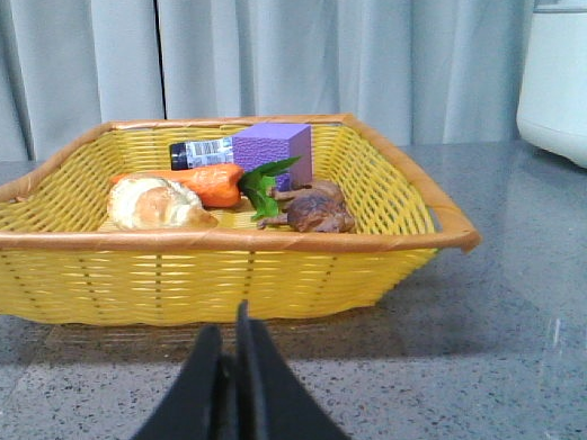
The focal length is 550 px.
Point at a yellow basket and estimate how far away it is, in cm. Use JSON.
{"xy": [183, 278], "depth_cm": 27.7}
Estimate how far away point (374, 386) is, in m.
0.276
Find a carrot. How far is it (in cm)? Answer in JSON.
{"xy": [205, 182], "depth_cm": 50.9}
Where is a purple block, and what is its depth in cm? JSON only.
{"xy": [274, 149], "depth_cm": 51.5}
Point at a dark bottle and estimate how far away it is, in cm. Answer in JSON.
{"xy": [202, 154], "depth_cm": 57.2}
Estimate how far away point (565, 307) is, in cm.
33.9
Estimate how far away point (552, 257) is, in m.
0.407
